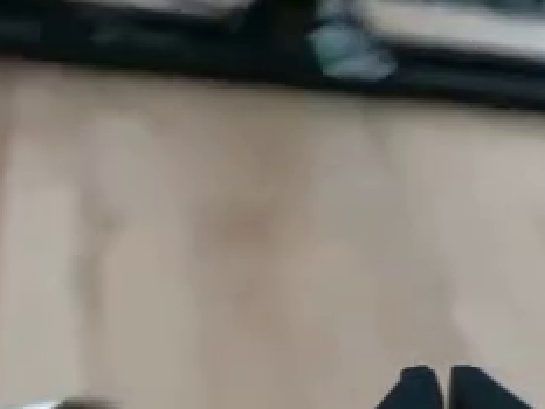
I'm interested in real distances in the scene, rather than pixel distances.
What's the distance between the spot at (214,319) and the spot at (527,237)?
about 224mm
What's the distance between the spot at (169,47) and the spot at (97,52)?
about 47mm
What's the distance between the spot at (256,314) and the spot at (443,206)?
about 168mm
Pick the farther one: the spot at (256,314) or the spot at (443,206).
the spot at (443,206)
